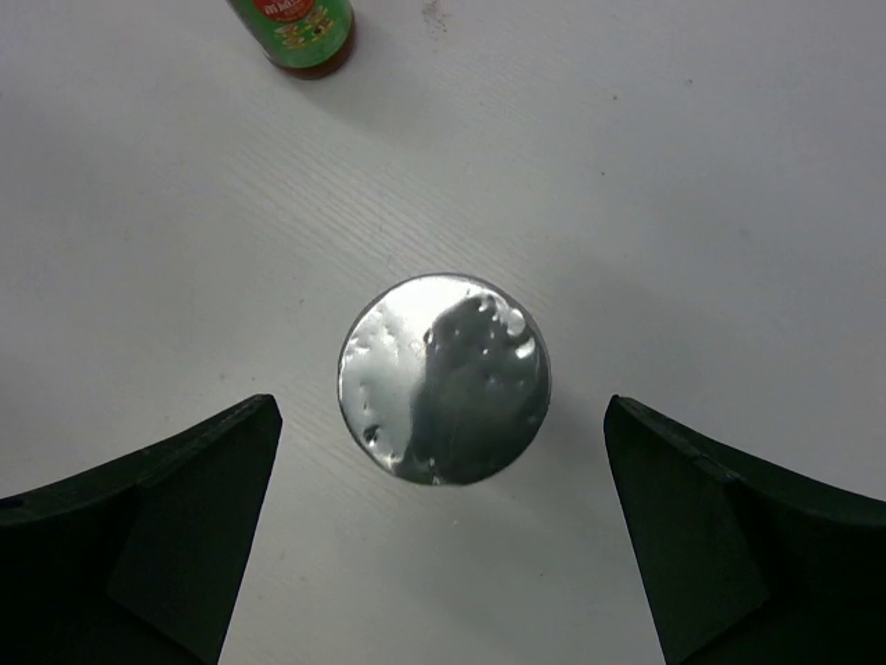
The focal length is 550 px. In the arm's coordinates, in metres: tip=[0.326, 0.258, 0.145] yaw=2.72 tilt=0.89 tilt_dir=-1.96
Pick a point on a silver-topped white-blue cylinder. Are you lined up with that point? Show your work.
Silver-topped white-blue cylinder: at (443, 378)
Going straight down, the gripper lands at: (438, 406)
Offset right in the image ~ 0.002 m
Offset up in the image ~ 0.008 m
Image right, in the arm's axes = (cos(yaw), sin(yaw)) = (cos(2.72), sin(2.72)) = (-0.912, 0.409)
Image up, in the arm's axes = (-sin(yaw), cos(yaw)) = (-0.409, -0.912)
Move = offset right * image right + offset up * image up = 0.002 * (-0.912, 0.409) + 0.008 * (-0.409, -0.912) = (-0.005, -0.006) m
Target = tip + move = (0.326, 0.258) + (-0.005, -0.006) = (0.321, 0.252) m
Length of the move = sqrt((-0.005)**2 + (-0.006)**2) = 0.008 m
Lined up (within 0.02 m)? 0.008 < 0.02, so yes
